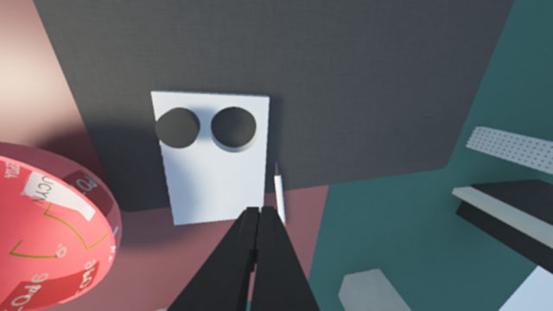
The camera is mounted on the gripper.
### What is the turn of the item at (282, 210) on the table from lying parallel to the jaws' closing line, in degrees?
Approximately 85 degrees

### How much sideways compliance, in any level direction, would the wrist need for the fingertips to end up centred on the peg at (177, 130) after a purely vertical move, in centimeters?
Approximately 6.5 cm

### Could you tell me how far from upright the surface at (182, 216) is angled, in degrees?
Approximately 90 degrees

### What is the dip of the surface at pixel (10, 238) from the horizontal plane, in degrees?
Approximately 47 degrees

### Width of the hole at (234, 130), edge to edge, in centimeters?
Approximately 5.0 cm

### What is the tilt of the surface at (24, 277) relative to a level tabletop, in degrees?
Approximately 65 degrees

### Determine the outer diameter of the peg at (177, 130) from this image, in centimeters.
Approximately 3.3 cm

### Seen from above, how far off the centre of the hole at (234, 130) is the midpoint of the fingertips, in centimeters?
Approximately 2.2 cm

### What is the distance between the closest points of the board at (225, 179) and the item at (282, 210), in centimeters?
Approximately 1.5 cm

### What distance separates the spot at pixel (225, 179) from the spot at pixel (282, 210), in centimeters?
Approximately 9.6 cm

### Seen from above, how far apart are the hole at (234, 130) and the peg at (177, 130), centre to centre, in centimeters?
Approximately 5.0 cm

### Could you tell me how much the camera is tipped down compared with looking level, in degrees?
Approximately 63 degrees

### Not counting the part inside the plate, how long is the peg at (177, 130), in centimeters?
Approximately 2.1 cm

